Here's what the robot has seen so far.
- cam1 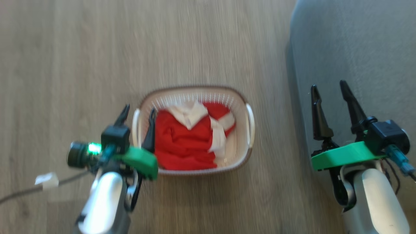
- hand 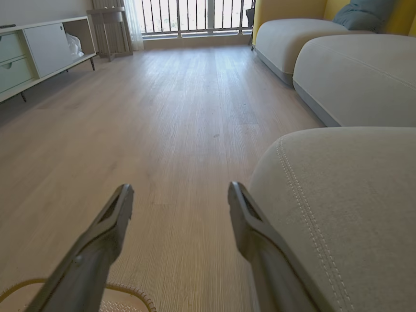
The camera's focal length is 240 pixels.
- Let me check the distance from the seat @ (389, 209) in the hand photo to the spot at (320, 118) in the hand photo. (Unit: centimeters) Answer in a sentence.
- The estimated distance from the spot at (320, 118) in the hand photo to the seat @ (389, 209) in the hand photo is 98.8cm.
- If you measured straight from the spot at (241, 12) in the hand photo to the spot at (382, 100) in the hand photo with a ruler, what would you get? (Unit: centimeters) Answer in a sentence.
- distance from the spot at (241, 12) in the hand photo to the spot at (382, 100) in the hand photo is roughly 310.8cm
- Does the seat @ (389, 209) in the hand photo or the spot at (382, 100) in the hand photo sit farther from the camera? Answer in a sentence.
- Between the spot at (382, 100) in the hand photo and the seat @ (389, 209) in the hand photo, the one that lies farther from the camera is the spot at (382, 100) in the hand photo.
